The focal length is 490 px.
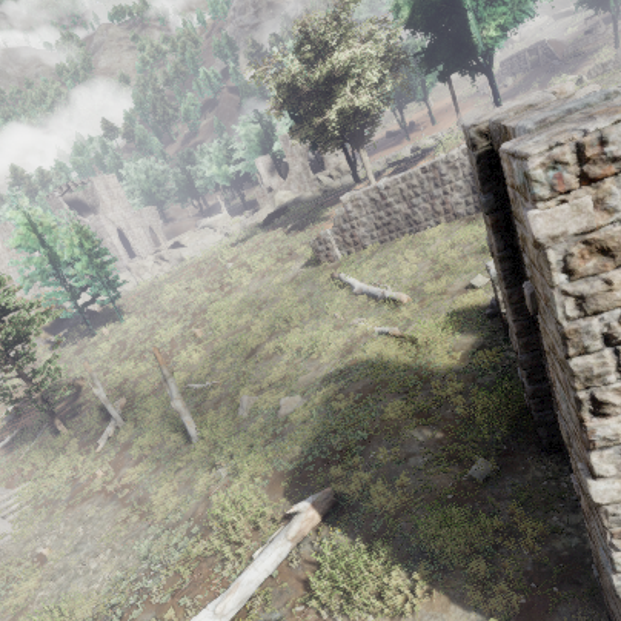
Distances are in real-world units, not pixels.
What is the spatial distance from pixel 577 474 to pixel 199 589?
8.21 meters

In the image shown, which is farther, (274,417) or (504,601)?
(274,417)

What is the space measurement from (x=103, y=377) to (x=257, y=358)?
13.3m

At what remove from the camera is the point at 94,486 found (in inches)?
730

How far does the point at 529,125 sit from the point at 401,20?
32.2m

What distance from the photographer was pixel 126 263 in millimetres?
61203

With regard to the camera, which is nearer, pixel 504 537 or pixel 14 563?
pixel 504 537

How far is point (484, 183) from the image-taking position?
8.11 meters

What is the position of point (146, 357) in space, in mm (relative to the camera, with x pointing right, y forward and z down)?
(-9528, 29044, 2924)

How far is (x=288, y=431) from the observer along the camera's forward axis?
14004 millimetres

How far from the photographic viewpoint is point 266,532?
10.5 m

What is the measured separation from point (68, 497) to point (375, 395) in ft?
45.1

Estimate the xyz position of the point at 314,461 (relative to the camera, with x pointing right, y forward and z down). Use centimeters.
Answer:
(11, 1204, 388)

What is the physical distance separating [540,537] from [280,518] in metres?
5.44

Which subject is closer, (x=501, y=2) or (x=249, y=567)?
(x=249, y=567)

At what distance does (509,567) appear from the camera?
7.61 metres

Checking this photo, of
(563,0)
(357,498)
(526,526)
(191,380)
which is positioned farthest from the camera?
(563,0)

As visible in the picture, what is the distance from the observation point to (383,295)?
65.8 feet

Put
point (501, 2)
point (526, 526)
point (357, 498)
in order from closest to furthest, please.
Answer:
point (526, 526) < point (357, 498) < point (501, 2)

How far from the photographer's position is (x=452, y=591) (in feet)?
25.5

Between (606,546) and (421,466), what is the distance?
5.89 meters

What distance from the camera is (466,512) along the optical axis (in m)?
8.65

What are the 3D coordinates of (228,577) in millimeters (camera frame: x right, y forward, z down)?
(-1776, 9962, 5774)
